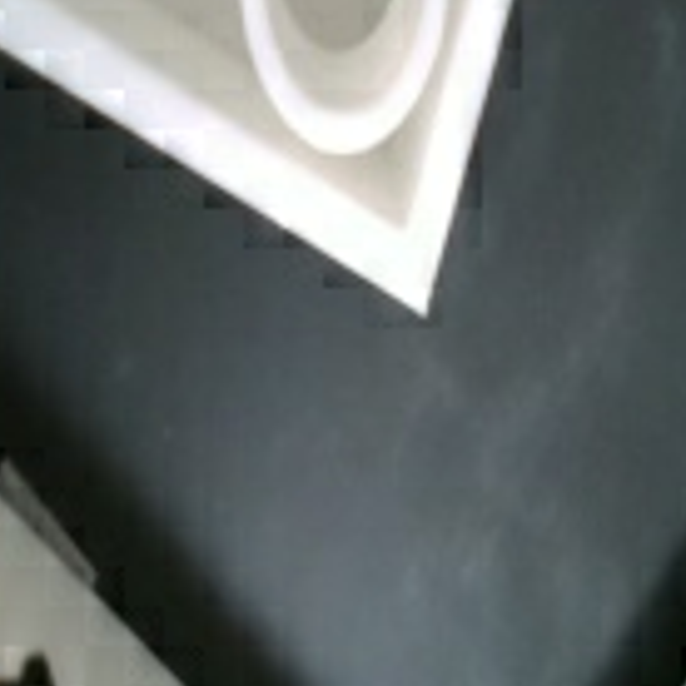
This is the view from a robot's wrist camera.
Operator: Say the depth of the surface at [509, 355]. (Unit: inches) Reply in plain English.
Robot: The distance between the lens and the surface at [509, 355] is 6.6 in.
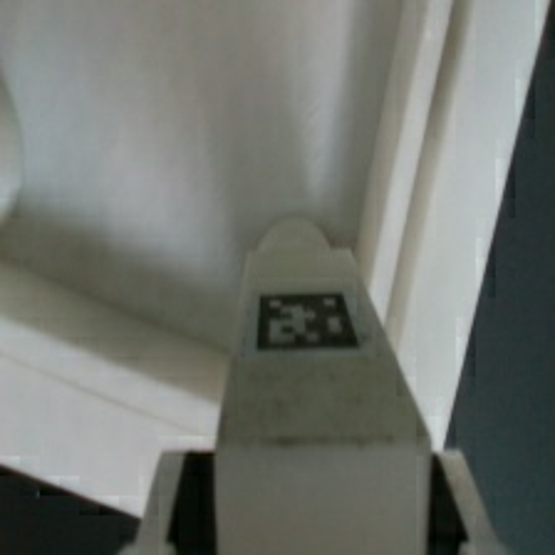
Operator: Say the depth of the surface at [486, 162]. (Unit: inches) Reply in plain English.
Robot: The distance between the lens and the surface at [486, 162] is 4.5 in.
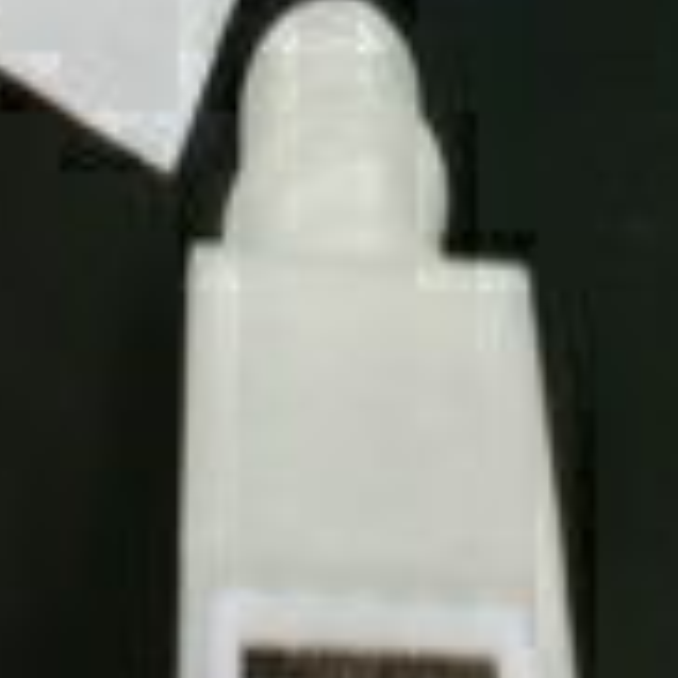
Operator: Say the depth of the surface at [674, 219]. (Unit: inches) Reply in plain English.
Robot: The distance between the lens and the surface at [674, 219] is 6.3 in.
